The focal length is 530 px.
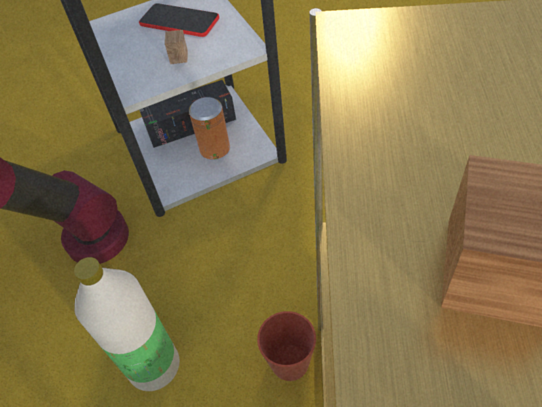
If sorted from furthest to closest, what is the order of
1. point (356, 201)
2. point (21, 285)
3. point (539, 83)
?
point (21, 285), point (539, 83), point (356, 201)

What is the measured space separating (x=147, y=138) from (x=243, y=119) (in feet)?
0.716

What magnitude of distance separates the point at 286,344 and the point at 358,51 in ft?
1.962

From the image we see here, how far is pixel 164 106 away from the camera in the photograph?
1.146 meters

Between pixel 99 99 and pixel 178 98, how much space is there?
10.39 inches

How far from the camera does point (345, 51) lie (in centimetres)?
39.2

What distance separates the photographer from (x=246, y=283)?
0.961 metres

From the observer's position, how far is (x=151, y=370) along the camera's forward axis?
2.624 ft

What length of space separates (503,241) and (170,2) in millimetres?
954

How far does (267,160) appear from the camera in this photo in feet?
3.673

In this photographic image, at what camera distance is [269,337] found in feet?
2.748

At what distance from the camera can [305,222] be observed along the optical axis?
3.384 ft

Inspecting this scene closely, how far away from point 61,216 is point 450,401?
79.2cm

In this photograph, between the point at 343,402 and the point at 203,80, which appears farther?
the point at 203,80

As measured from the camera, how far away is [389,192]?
310 mm

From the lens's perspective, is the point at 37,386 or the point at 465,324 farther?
the point at 37,386

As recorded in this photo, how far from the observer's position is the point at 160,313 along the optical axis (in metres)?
0.939

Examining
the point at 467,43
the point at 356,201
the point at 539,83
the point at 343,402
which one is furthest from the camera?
the point at 467,43

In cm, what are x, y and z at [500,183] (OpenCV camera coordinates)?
(10.3, -0.9, 24.1)

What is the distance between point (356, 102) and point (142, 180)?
27.03 inches

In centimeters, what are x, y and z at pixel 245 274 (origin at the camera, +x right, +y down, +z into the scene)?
(-4.6, 12.9, 97.3)

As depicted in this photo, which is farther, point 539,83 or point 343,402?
point 539,83

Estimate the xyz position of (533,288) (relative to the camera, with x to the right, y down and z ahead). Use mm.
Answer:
(113, 37, 231)
